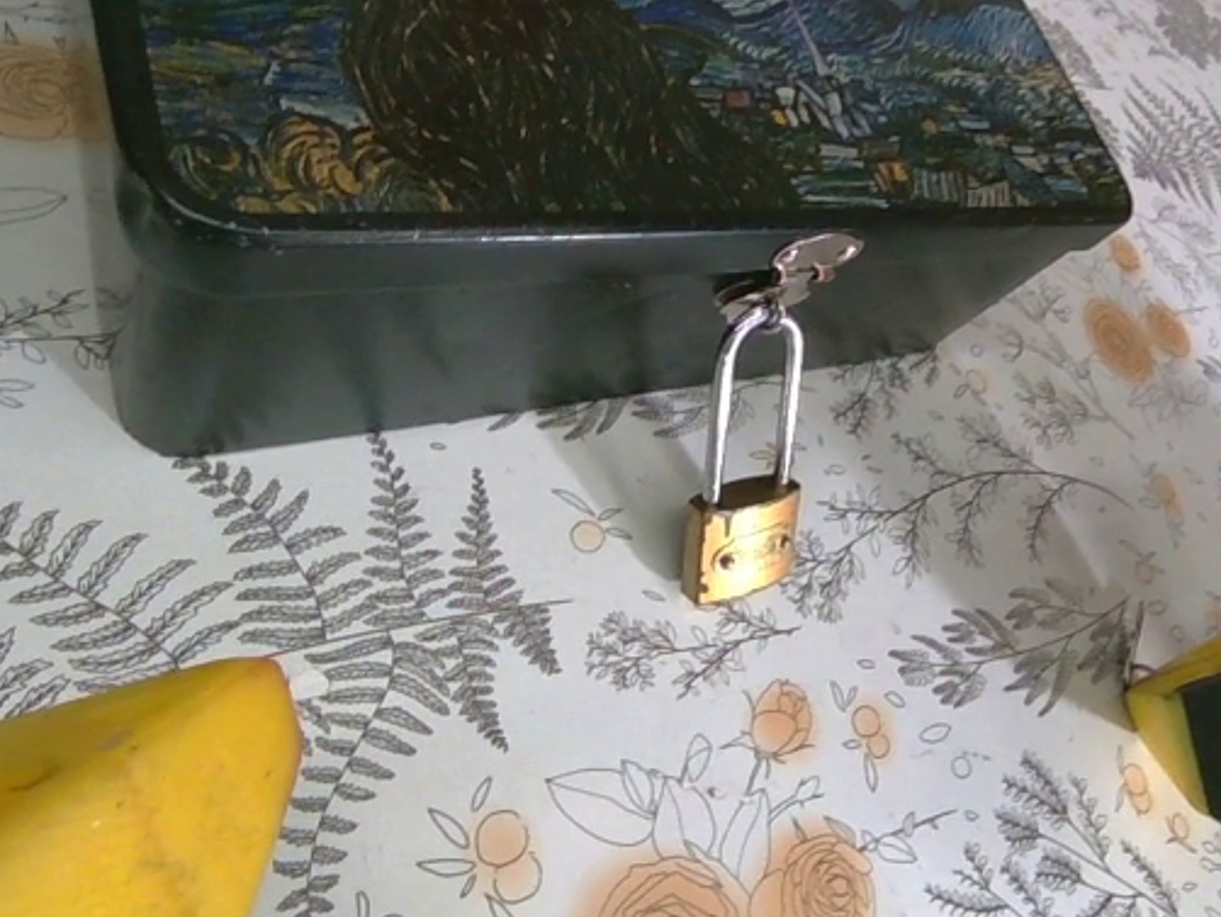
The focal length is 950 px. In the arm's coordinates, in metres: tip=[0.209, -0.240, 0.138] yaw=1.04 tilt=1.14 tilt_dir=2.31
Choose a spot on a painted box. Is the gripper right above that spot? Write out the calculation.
Painted box: pixel (492, 57)
Where the gripper would land: (417, 836)
Error right in the picture: about -0.033 m, ignoring height (the point only appears right of the landing spot because of the viewpoint)
Error up in the picture: about 0.112 m
Picture right, in the arm's axes = (cos(yaw), sin(yaw)) = (cos(1.04), sin(1.04)) = (0.506, 0.862)
Picture up, in the arm's axes = (-sin(yaw), cos(yaw)) = (-0.862, 0.506)
Move = error right * picture right + error up * picture up = -0.033 * (0.506, 0.862) + 0.112 * (-0.862, 0.506) = (-0.113, 0.028) m
New position = tip + move = (0.209, -0.240) + (-0.113, 0.028) = (0.096, -0.212) m
Distance to move = sqrt((-0.113)^2 + 0.028^2) = 0.116 m
Lined up (within 0.02 m)? 0.116 >= 0.02, so no
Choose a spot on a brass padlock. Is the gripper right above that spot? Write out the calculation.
Brass padlock: pixel (743, 524)
Where the gripper would land: (417, 836)
Error right in the picture: about 0.056 m
Error up in the picture: about 0.068 m
Picture right, in the arm's axes = (cos(yaw), sin(yaw)) = (cos(1.04), sin(1.04)) = (0.506, 0.862)
Picture up, in the arm's axes = (-sin(yaw), cos(yaw)) = (-0.862, 0.506)
Move = error right * picture right + error up * picture up = 0.056 * (0.506, 0.862) + 0.068 * (-0.862, 0.506) = (-0.030, 0.083) m
New position = tip + move = (0.209, -0.240) + (-0.030, 0.083) = (0.179, -0.157) m
Distance to move = sqrt((-0.030)^2 + 0.083^2) = 0.088 m
Lined up (within 0.02 m)? 0.088 >= 0.02, so no
